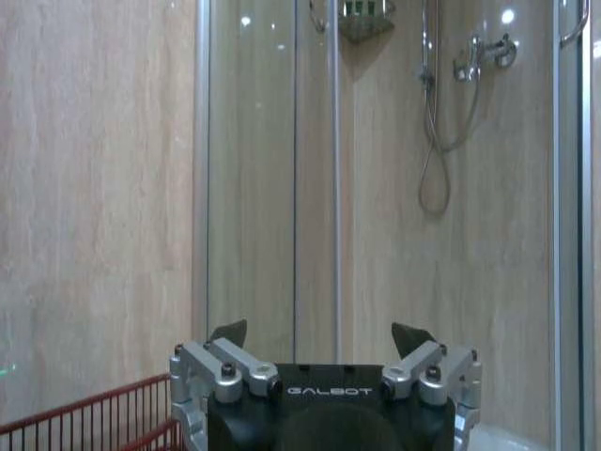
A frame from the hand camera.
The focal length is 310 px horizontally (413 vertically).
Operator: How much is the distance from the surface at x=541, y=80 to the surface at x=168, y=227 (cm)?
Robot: 126.9
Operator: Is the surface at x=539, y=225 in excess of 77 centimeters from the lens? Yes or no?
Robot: Yes.
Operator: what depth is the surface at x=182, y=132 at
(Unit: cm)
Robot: 89.6
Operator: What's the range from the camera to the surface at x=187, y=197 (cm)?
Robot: 90.6
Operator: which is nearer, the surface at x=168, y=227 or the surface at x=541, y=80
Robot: surface at x=168, y=227
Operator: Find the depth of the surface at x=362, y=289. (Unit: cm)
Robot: 150.4
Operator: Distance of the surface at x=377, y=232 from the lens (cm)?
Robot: 146.3
